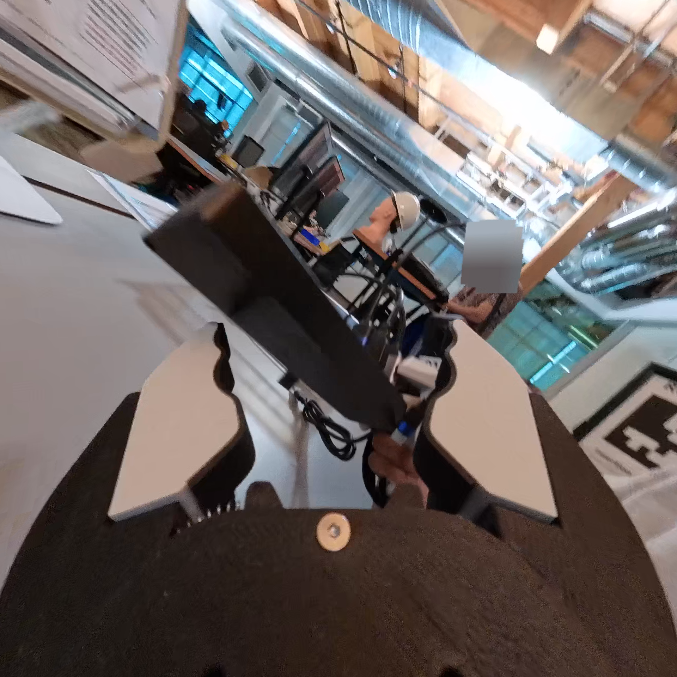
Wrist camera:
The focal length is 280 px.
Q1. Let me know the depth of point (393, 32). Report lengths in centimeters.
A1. 245.7

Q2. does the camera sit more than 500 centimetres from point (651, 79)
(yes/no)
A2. No

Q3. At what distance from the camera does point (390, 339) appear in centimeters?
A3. 20.8

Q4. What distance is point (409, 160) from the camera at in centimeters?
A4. 493.4

